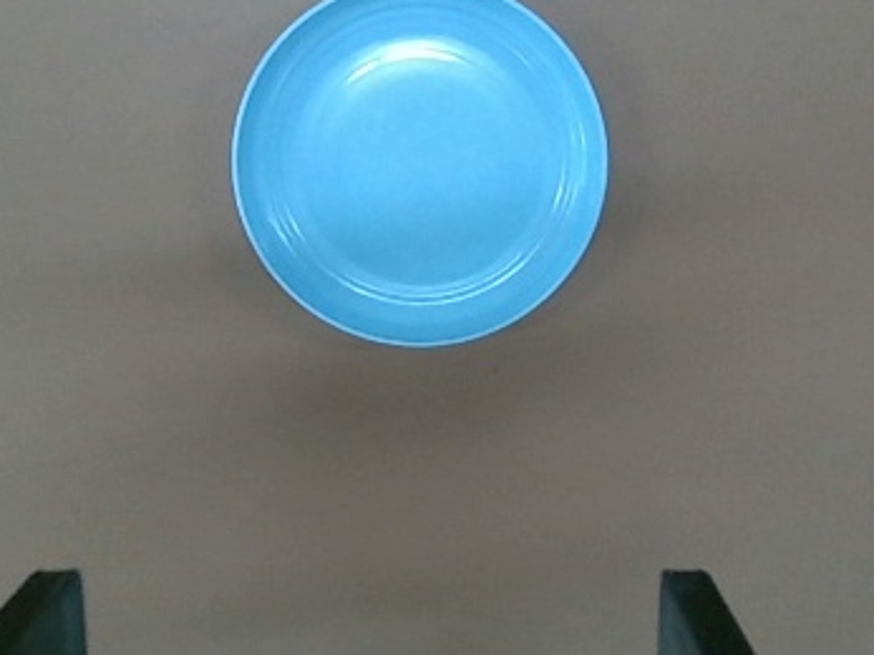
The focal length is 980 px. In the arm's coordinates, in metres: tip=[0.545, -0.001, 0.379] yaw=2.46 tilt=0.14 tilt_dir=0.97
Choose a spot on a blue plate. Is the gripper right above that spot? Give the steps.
Blue plate: at (419, 142)
Where the gripper would land: (408, 180)
Error right in the image ≈ 0.006 m
Error up in the image ≈ 0.021 m
Image right, in the arm's axes = (cos(yaw), sin(yaw)) = (cos(2.46), sin(2.46)) = (-0.777, 0.630)
Image up, in the arm's axes = (-sin(yaw), cos(yaw)) = (-0.630, -0.777)
Move = error right * image right + error up * image up = 0.006 * (-0.777, 0.630) + 0.021 * (-0.630, -0.777) = (-0.018, -0.013) m
Goal = tip + move = (0.545, -0.001) + (-0.018, -0.013) = (0.527, -0.014) m
Distance to move = sqrt((-0.018)^2 + (-0.013)^2) = 0.022 m
Lined up (within 0.02 m)? 0.022 >= 0.02, so no
